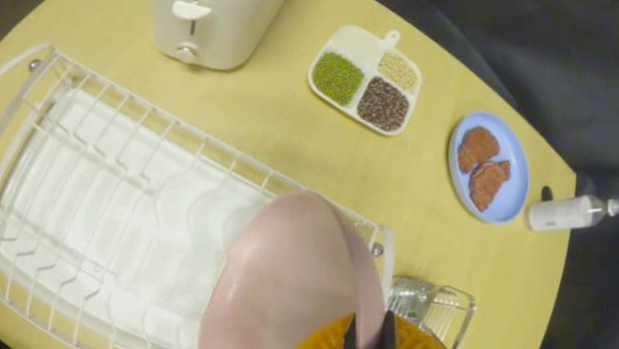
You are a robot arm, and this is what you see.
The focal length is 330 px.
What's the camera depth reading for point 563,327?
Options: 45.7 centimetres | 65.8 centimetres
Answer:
65.8 centimetres
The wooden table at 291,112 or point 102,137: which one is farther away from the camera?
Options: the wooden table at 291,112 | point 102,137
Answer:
the wooden table at 291,112
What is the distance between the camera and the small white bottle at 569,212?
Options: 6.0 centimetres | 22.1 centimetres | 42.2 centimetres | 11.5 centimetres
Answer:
42.2 centimetres
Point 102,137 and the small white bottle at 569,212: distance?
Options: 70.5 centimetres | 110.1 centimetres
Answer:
70.5 centimetres
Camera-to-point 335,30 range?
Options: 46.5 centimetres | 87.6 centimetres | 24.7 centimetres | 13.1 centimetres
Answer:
46.5 centimetres
